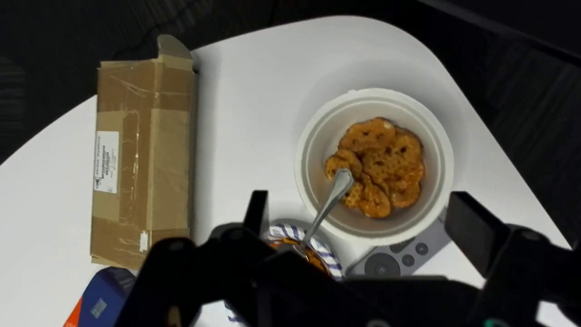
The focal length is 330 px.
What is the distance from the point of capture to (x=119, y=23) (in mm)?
1507

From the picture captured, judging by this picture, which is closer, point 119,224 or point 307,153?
point 307,153

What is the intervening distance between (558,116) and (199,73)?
3.599ft

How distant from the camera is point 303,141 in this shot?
34.9 centimetres

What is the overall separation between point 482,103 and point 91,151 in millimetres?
1094

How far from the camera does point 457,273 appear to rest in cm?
36.1

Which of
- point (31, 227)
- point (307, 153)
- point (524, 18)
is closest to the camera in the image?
point (524, 18)

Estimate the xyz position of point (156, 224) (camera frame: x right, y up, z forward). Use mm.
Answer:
(-157, -68, 385)

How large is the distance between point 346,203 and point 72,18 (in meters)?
1.80

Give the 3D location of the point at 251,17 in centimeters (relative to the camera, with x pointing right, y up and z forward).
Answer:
(-16.5, 58.9, 132.8)

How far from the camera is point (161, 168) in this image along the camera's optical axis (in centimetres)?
38.5

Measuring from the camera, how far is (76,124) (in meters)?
0.51

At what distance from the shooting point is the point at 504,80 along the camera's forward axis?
1.06 m

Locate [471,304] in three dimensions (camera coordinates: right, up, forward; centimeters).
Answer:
(4.4, -3.4, 8.2)

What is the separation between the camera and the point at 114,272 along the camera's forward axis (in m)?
0.46

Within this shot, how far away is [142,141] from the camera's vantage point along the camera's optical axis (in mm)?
389

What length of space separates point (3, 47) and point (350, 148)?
2134mm

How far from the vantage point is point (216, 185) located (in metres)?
0.45

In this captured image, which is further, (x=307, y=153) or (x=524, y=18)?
(x=307, y=153)

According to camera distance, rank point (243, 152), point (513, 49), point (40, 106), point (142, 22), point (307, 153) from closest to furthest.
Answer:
point (307, 153)
point (243, 152)
point (513, 49)
point (142, 22)
point (40, 106)

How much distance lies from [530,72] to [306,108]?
983 millimetres

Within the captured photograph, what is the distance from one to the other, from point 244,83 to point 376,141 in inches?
7.39
